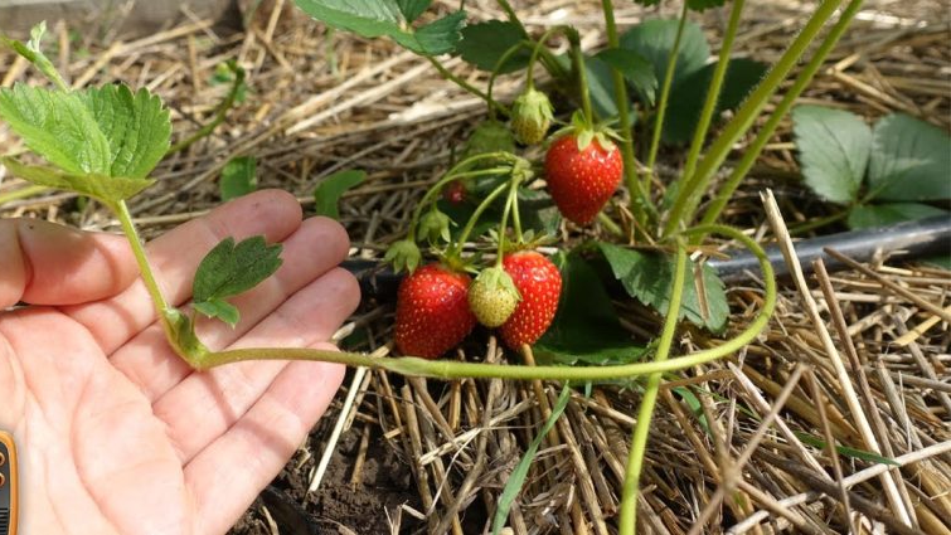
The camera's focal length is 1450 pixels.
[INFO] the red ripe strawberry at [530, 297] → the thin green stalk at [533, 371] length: 2.4 inches
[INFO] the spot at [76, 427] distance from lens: 17.0 inches
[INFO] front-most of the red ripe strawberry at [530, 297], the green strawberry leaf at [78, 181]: the green strawberry leaf
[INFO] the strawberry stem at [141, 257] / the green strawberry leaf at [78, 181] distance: 1.7 inches
